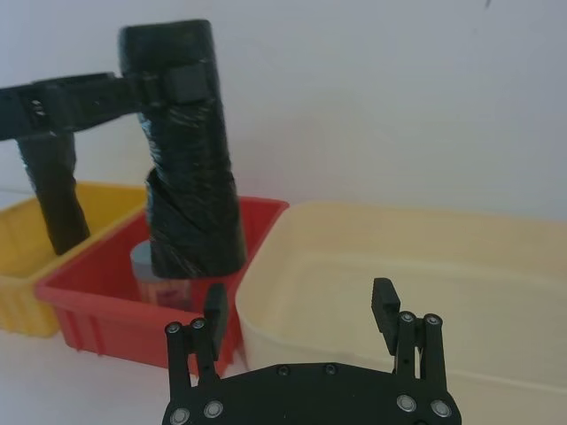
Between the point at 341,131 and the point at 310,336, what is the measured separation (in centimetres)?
28.4

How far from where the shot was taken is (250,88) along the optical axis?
49.8cm

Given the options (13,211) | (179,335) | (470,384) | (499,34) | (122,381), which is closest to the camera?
(179,335)

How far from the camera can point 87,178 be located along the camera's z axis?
0.633 metres

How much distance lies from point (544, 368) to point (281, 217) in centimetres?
29.4

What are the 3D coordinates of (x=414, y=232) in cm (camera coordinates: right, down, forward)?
(16.4, 2.5, 44.4)

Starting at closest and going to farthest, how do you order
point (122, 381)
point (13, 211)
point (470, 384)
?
point (470, 384) → point (122, 381) → point (13, 211)

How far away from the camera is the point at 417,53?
41.7cm

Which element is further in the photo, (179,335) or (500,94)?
(500,94)

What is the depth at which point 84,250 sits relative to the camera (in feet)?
1.203

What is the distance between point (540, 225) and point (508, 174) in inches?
2.96

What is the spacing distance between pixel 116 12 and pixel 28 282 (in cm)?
40.2

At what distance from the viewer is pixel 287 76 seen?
47.6cm

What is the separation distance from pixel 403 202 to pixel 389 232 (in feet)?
0.257

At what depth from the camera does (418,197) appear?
0.496 meters

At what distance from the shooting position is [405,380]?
0.106 metres

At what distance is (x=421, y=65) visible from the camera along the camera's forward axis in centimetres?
42.2

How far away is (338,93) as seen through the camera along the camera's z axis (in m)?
0.466

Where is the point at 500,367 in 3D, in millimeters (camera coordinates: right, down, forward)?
(192, 138, 308)

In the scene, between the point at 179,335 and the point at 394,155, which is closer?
the point at 179,335

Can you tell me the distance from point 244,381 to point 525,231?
427 mm

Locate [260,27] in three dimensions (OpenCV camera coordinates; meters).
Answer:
(-0.032, -0.245, 0.455)

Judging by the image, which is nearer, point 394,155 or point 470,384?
point 470,384
